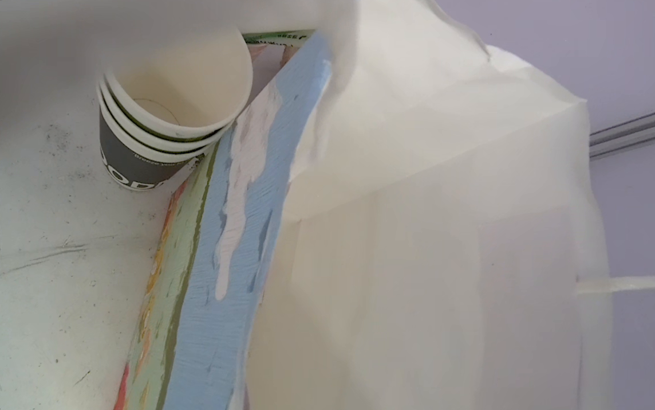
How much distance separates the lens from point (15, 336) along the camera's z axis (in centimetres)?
23.5

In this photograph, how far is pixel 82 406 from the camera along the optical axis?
254 millimetres

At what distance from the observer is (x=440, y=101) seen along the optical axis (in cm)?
17.5

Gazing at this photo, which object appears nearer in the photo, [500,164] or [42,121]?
[500,164]

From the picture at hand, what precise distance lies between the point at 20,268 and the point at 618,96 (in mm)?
803

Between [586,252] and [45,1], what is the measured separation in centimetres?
40.5

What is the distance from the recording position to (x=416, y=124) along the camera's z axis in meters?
0.184

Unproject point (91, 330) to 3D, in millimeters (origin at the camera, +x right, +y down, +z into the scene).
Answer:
(-185, 92, 269)

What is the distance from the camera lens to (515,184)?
0.190 m

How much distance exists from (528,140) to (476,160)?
0.021 m

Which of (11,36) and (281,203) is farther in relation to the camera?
(11,36)

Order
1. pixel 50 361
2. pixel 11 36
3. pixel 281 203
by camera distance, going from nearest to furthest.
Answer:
pixel 281 203
pixel 50 361
pixel 11 36

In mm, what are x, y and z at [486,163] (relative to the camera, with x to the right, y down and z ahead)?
(69, -17, 197)

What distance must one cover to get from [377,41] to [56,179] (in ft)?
0.883

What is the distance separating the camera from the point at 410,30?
14.3 cm

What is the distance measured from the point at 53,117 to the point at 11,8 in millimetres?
90

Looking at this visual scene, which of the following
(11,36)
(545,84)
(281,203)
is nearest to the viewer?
(281,203)

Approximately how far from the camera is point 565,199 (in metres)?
0.179

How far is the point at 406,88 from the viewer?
166 millimetres

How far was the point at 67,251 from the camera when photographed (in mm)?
270

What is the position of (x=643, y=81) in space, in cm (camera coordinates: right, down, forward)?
(42.8, -15.7, 65.6)

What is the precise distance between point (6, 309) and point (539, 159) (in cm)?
33.3
